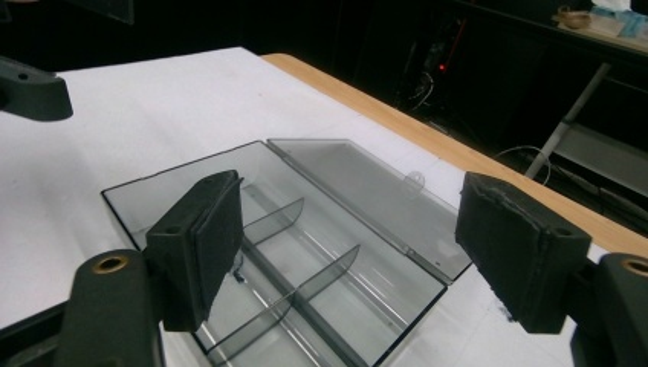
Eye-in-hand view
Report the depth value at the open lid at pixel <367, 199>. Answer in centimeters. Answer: 30.6
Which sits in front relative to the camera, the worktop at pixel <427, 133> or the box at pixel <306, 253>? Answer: box
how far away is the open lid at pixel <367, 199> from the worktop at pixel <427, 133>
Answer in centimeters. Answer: 21.3
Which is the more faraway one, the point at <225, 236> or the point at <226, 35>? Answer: point at <226, 35>
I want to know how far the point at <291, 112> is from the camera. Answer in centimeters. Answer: 41.9
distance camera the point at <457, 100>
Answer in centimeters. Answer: 182.6
